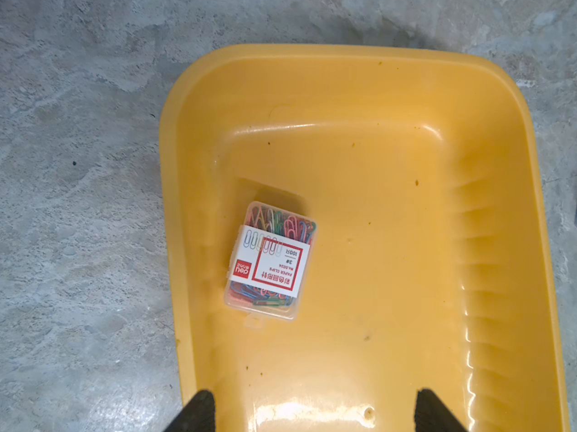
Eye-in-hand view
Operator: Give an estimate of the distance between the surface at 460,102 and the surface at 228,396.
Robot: 11 in
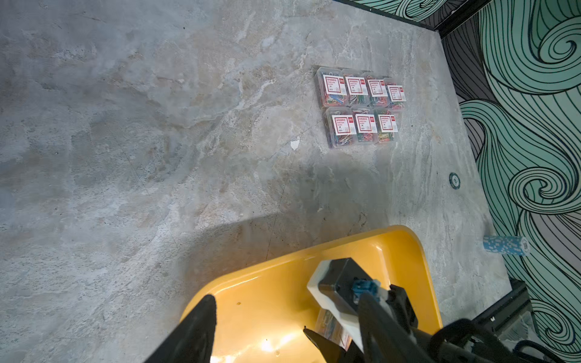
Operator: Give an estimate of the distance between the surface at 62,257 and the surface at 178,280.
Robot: 5 in
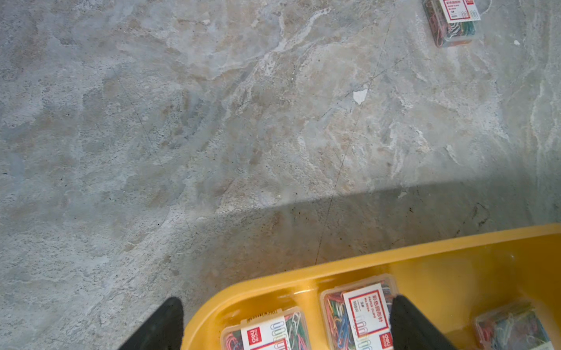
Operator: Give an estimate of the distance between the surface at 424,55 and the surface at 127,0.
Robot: 14 in
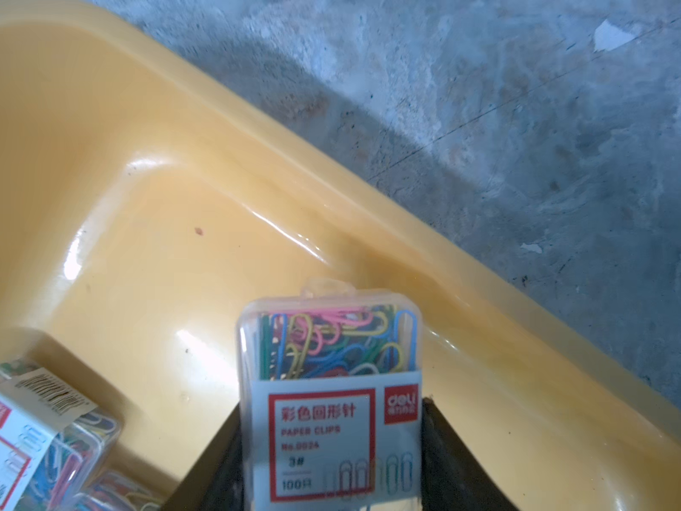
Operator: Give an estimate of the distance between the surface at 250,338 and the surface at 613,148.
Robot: 8 in
